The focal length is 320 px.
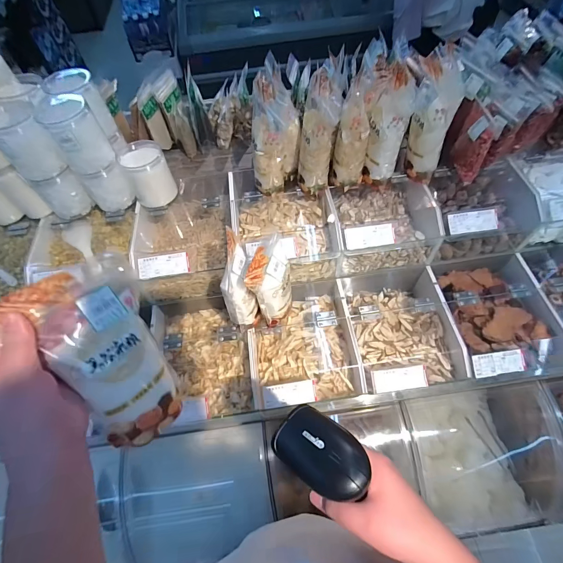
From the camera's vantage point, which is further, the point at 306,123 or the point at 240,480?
the point at 240,480

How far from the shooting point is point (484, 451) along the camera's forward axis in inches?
31.77

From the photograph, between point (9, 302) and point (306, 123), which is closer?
point (9, 302)

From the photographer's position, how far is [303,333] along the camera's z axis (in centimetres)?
68.1

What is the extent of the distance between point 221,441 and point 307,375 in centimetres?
33.4

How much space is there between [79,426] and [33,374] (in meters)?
0.063

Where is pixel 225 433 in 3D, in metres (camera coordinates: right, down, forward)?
(-0.141, 0.383, 0.814)

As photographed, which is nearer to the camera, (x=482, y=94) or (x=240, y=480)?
(x=482, y=94)

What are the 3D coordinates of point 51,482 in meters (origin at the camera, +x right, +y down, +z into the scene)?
(-0.195, 0.170, 0.274)

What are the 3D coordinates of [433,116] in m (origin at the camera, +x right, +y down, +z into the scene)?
(0.254, -0.277, 0.541)

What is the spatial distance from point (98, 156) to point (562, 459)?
1.082 metres

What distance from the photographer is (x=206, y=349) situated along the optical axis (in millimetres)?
678

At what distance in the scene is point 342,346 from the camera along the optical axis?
0.673 metres

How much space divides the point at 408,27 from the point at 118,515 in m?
2.510

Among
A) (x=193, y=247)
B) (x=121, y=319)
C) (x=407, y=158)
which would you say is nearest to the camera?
(x=121, y=319)

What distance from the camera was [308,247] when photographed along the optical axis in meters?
0.660

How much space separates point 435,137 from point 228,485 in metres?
0.882

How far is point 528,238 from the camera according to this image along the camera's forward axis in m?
0.654

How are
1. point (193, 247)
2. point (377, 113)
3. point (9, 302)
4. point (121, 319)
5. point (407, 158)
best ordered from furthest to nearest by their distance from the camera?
point (193, 247), point (407, 158), point (377, 113), point (121, 319), point (9, 302)

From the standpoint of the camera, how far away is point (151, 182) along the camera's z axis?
2.076ft

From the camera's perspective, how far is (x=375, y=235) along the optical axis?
0.614 m

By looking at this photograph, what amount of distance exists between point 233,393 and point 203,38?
2.293 metres

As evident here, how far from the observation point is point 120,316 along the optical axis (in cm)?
32.5
